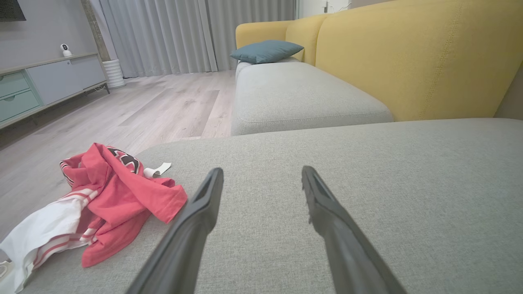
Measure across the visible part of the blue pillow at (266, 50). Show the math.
Physical size ≈ 66.7 cm
Edges: (230, 54), (303, 48)
Apparent size = √((303 - 230)² + (54 - 48)²) = 73 px
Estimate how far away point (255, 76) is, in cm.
109.9
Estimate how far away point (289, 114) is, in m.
0.661
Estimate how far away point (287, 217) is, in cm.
25.7
